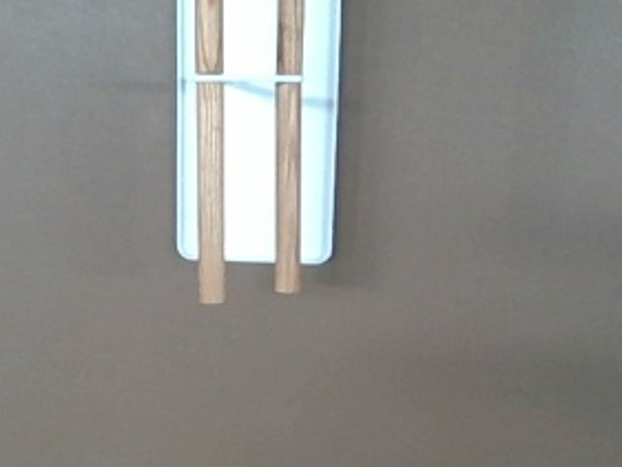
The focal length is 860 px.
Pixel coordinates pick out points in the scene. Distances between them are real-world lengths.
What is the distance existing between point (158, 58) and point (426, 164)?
19.2 cm

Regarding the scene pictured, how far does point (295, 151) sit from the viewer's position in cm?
49.2

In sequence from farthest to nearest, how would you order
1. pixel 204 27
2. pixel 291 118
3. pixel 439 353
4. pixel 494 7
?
pixel 439 353 → pixel 494 7 → pixel 291 118 → pixel 204 27

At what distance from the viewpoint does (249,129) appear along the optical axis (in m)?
0.546

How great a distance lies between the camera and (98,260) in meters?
0.595

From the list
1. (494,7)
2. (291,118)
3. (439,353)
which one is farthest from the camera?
(439,353)

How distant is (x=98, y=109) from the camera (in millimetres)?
579

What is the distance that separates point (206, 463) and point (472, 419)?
19.5 centimetres

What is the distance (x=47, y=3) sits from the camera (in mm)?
569

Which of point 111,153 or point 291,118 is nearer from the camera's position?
point 291,118

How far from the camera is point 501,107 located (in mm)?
577

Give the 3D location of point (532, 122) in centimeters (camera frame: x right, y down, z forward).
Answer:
(14.5, -7.2, 57.8)

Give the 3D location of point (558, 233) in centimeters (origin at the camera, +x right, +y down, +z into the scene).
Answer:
(16.7, 0.1, 58.9)

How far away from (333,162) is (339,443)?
0.203 m

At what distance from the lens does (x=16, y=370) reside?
609mm

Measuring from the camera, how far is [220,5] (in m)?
0.449

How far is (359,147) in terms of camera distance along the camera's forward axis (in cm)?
58.2

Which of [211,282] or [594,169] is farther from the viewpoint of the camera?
[594,169]

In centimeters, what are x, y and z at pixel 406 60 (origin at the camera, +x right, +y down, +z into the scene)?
(6.1, -11.2, 57.3)

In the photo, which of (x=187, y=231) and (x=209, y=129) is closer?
(x=209, y=129)

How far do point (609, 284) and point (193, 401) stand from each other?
30.2cm

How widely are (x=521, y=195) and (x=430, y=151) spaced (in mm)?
68

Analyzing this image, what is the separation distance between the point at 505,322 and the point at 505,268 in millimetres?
38
